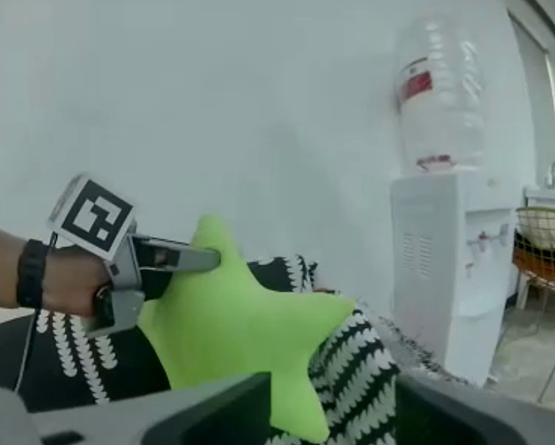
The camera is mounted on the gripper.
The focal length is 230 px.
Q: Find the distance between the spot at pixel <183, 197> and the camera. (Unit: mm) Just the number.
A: 601
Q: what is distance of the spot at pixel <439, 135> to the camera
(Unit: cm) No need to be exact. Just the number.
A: 53
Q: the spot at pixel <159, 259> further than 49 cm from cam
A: no
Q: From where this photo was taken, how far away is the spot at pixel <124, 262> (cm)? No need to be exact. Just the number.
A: 22
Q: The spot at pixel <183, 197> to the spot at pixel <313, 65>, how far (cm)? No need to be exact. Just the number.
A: 53
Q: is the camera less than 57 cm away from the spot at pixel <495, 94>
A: no
